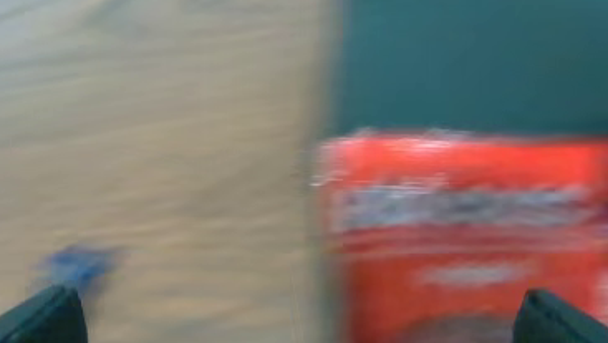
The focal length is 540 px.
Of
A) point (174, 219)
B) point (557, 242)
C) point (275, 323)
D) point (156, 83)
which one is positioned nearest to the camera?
point (557, 242)

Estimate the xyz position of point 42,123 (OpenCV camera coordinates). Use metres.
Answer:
(-0.194, -0.036, 0.392)

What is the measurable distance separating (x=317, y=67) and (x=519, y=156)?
0.548 feet

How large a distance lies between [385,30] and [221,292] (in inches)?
7.56

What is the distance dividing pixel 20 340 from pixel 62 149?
1.080 feet

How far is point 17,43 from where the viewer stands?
1.431ft

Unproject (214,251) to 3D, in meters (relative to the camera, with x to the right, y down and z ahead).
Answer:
(-0.052, 0.046, 0.317)

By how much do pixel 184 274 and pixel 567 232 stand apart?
0.673 feet

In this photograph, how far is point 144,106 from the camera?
0.37 m

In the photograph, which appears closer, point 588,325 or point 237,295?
point 588,325

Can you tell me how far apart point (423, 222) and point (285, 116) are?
0.15 metres

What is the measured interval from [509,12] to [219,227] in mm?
220

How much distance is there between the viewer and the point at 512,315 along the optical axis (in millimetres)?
193

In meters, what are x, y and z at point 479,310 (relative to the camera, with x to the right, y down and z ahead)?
(0.062, 0.049, 0.195)

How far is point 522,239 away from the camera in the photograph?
0.20 metres

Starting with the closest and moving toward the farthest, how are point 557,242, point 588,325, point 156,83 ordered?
point 588,325 < point 557,242 < point 156,83

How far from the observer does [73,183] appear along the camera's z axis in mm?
362

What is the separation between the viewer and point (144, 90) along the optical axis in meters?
0.38

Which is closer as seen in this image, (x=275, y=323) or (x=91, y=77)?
(x=275, y=323)

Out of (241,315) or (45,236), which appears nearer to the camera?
(241,315)

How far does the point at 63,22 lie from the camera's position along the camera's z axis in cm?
43.2

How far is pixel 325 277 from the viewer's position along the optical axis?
0.29 m

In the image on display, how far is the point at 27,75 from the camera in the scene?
417mm
